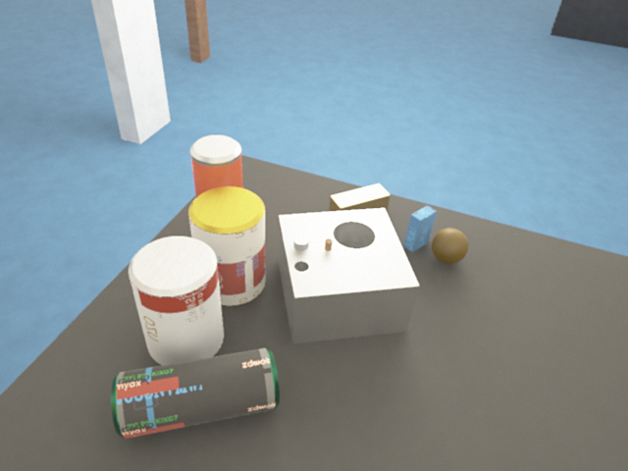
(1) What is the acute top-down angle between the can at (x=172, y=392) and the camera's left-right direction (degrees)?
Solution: ~14°
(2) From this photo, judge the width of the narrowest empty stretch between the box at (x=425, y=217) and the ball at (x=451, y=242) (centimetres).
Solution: ~1.1 centimeters
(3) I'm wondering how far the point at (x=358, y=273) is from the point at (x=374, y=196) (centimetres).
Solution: ~19.4 centimeters
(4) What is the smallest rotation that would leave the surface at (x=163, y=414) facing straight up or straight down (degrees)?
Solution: ~63°
